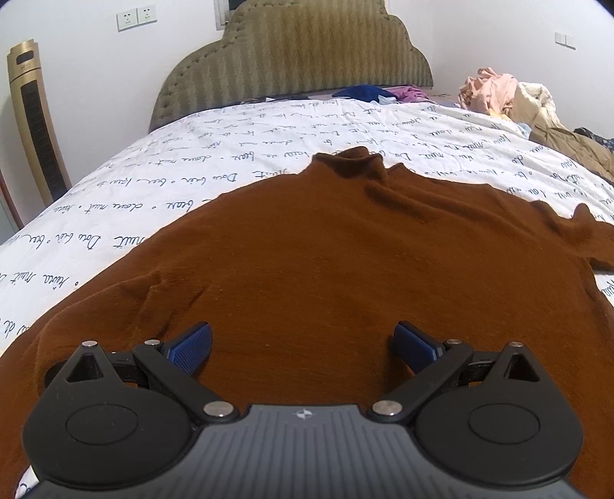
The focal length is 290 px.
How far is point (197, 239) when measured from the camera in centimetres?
24.9

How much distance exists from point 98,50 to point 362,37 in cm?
143.9

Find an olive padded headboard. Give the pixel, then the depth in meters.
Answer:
(291, 66), 1.224 meters

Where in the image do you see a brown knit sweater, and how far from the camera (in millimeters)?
(326,261), 219 millimeters

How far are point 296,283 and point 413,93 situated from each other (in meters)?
1.268

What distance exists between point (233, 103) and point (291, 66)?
1.201 feet

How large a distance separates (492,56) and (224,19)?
6.250ft

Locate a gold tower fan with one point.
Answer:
(35, 123)

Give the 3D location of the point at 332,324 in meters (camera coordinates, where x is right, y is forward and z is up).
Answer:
(0.018, 0.174, -0.043)

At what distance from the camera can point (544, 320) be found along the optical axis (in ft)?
0.498

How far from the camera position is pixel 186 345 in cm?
11.0

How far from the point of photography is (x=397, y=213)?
0.271 metres

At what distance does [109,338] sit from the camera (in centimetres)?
15.8

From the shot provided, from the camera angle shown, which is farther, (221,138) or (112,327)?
(221,138)

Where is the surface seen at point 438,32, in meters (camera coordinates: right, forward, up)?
(1.124, 1.641, 1.841)

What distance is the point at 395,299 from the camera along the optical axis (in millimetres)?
186

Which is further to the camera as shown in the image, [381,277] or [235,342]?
[381,277]

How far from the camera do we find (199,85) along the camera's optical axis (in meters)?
1.023

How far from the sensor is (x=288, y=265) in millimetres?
216

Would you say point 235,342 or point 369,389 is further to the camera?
point 235,342
